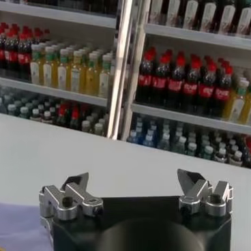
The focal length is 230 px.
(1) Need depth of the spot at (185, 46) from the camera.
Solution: Looks like 126.2 cm.
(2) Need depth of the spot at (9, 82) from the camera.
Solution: Looks like 116.9 cm.
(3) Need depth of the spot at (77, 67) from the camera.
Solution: Looks like 109.5 cm.
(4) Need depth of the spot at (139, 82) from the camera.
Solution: Looks like 104.4 cm.
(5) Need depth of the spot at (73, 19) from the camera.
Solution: Looks like 102.1 cm.
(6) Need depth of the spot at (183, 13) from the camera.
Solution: Looks like 96.1 cm.
